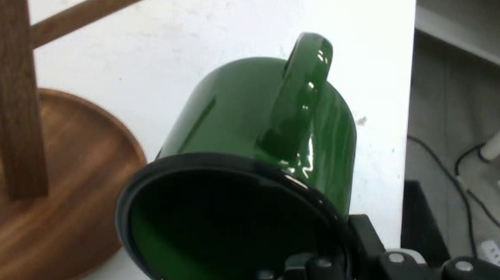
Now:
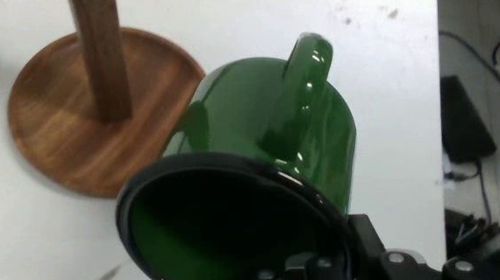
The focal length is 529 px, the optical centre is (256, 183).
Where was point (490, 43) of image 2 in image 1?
[454, 153]
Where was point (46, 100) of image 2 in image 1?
out of view
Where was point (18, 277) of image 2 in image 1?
out of view
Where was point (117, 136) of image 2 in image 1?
[24, 215]
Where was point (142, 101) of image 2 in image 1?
[65, 177]
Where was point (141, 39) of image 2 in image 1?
[79, 108]
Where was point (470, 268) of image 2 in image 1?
on the gripper
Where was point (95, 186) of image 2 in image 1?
out of view
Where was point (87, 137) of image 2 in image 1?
out of view
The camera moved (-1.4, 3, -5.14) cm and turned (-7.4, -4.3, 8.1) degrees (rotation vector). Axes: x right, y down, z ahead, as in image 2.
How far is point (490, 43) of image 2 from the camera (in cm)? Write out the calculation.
In image 1: (454, 153)
Lens distortion: small
With the camera's turn undone = (454, 153) rotated by (7.4, 4.3, -8.1) degrees = (493, 49)
Shift in y = 49 − 43 = 6 px, too small to triangulate
Depth ≈ 129.4 cm
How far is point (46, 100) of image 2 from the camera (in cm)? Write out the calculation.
In image 1: out of view, so can't triangulate
Depth ≈ 39.0 cm
